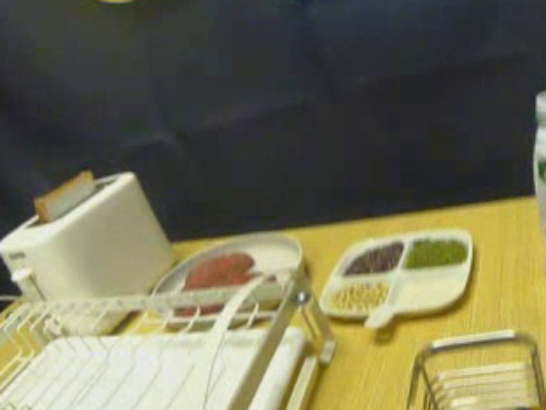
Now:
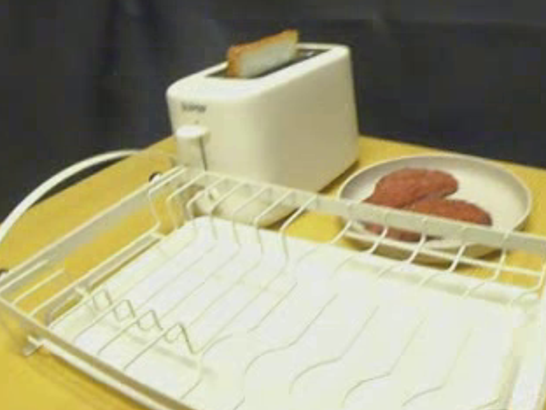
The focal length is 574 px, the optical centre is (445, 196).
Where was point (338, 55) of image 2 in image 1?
[125, 180]
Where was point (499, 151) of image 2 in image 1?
[303, 217]
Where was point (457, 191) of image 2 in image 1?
[253, 265]
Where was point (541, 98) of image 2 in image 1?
[317, 161]
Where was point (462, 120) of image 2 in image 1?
[263, 198]
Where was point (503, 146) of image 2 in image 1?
[304, 211]
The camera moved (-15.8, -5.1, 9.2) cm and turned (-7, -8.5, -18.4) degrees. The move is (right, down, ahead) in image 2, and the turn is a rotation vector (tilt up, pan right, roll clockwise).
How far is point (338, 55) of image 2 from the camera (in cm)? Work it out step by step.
In image 1: (125, 180)
Lens distortion: too large to triangulate
Estimated depth ~ 63.5 cm
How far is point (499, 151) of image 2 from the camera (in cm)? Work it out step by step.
In image 1: (303, 217)
Lens distortion: too large to triangulate
Estimated depth ~ 84.2 cm
